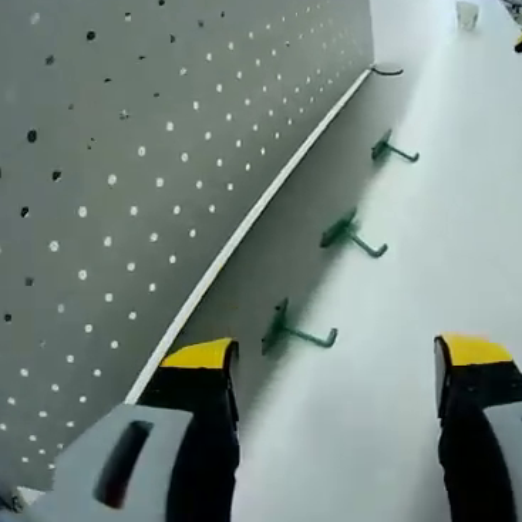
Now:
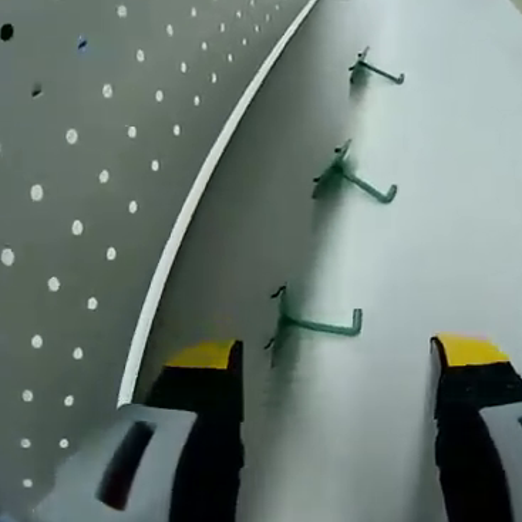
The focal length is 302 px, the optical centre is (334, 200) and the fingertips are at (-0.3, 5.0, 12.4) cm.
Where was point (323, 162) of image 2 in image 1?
[332, 220]
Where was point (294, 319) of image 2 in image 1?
[287, 327]
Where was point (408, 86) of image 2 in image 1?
[424, 162]
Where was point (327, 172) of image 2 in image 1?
[334, 229]
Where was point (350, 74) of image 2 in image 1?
[372, 153]
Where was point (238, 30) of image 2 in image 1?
[284, 113]
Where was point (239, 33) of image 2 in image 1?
[285, 116]
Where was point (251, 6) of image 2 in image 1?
[296, 92]
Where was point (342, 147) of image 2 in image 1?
[349, 212]
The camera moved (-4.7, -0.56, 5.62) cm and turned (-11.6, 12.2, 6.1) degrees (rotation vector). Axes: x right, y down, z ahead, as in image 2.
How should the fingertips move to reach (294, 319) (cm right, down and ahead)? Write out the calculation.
In image 1: (287, 327)
Lens distortion: small
With the camera's turn undone = (287, 327) rotated by (11.6, -12.2, -6.1) degrees = (234, 272)
Shift in x = 234 - 294 = -60 px
Pixels from centre = 234 - 334 = -100 px
Depth = (focal length × move right - pixels from centre × move ahead) / shift = (302 × (-4.7) - (-100) × 5.62) / (-60) = (-1419.4 - (-562)) / (-60) = -857.4 / (-60) = 14.3 cm
Right of the camera ≈ -2.0 cm
Down from the camera ≈ 6.0 cm
From the fingertips = (right, down, depth) - fingertips = (-2.0, 6.0, 14.3) - (-0.3, 5.0, 12.4) = (-1.7, 1.0, 1.9) cm
Between the fingers? no
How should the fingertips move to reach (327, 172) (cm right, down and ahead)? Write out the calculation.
In image 1: (334, 229)
Lens distortion: small
With the camera's turn undone = (334, 229) rotated by (11.6, -12.2, -6.1) degrees = (268, 171)
Shift in x = 268 - 327 = -59 px
Pixels from centre = 268 - 334 = -66 px
Depth = (focal length × move right - pixels from centre × move ahead) / shift = (302 × (-4.7) - (-66) × 5.62) / (-59) = (-1419.4 - (-370.92)) / (-59) = -1048.48 / (-59) = 17.8 cm
Right of the camera = (x - centre x) × depth / focal length = (327 - 334) × 17.8 / 302 = -0.4 cm
Down from the camera = (y - centre y) × depth / focal length = (172 - 200) × 17.8 / 302 = -1.7 cm
From the fingertips = (right, down, depth) - fingertips = (-0.4, -1.7, 17.8) - (-0.3, 5.0, 12.4) = (-0.1, -6.7, 5.4) cm
Between the fingers? no
